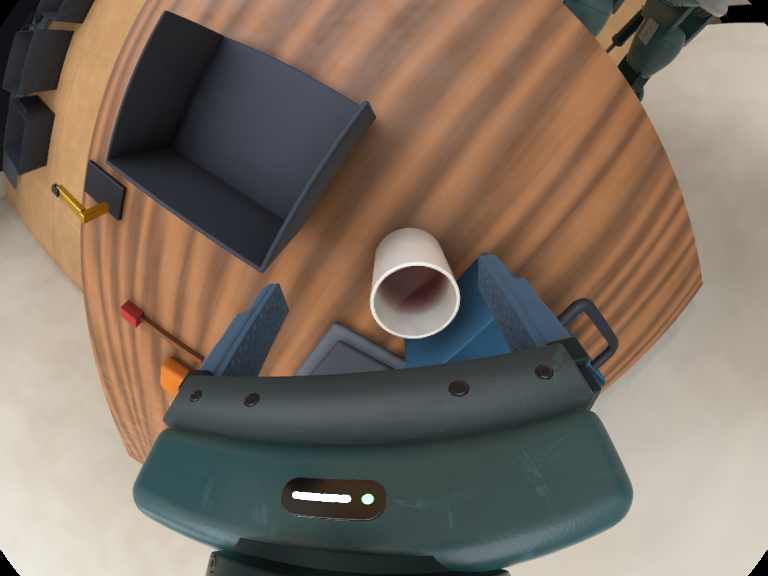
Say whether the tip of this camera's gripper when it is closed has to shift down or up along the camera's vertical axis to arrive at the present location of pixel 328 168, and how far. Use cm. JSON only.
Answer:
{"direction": "up", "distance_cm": 7.4}

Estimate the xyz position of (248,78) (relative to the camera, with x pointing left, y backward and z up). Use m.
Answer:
(0.122, -0.182, 0.189)

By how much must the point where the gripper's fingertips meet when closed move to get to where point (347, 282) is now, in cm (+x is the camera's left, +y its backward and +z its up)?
(3.5, -14.3, 0.4)

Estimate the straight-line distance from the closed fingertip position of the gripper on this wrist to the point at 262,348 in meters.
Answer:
0.07

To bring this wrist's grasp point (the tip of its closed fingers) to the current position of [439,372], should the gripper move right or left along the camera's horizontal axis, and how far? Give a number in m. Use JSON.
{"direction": "right", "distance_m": 0.016}

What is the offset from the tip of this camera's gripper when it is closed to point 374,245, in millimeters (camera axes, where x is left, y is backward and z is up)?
(6, -122, 40)

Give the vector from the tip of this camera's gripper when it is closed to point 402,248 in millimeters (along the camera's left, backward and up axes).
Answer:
(-18, -65, 29)

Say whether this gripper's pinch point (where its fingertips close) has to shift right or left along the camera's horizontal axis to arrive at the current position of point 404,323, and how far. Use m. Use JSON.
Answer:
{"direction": "right", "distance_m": 0.021}

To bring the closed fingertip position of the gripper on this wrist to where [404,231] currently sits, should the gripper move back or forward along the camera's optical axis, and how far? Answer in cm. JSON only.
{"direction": "forward", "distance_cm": 9.9}

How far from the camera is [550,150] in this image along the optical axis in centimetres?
21.8

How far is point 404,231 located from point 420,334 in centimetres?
9.4

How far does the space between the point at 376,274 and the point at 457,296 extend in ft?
0.21

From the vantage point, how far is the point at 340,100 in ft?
0.65

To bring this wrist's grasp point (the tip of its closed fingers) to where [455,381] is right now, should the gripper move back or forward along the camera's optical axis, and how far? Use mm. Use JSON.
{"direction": "back", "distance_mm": 94}

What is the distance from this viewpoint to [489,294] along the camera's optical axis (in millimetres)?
130

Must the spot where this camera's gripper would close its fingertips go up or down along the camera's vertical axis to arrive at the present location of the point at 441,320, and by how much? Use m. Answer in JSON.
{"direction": "down", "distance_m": 0.028}

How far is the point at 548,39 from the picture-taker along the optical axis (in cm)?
15.9

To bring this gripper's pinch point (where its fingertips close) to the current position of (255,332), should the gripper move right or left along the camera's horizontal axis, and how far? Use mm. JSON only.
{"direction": "left", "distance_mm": 56}

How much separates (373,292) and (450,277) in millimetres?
57

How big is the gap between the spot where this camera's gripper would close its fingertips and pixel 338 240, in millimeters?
134
